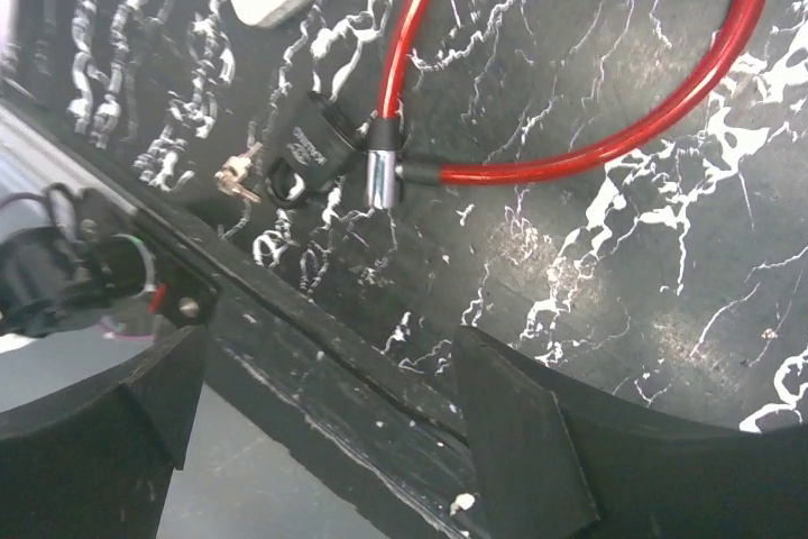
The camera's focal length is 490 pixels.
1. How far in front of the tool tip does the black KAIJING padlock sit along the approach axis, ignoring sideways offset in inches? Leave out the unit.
8.2
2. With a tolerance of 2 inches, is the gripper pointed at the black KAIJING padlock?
No
